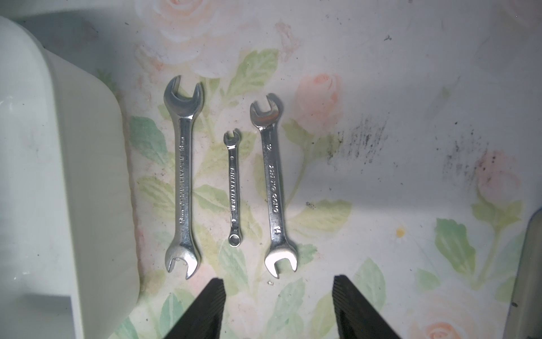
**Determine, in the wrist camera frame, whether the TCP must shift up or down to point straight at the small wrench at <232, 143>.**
up

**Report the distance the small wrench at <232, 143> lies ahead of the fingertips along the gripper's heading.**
10.5cm

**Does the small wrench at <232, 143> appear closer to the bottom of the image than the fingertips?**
no

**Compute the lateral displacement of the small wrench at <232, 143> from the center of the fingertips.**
left 3.8cm

